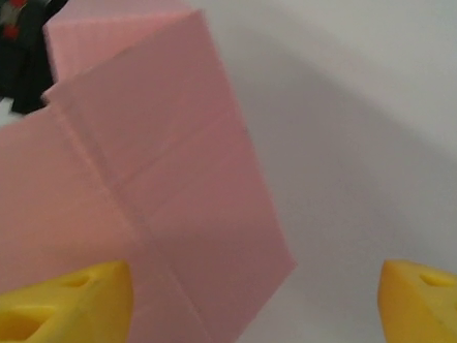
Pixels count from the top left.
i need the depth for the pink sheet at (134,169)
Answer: 9.9 centimetres.
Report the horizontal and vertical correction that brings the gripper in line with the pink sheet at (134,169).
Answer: Left: 3.1 centimetres / up: 1.9 centimetres.
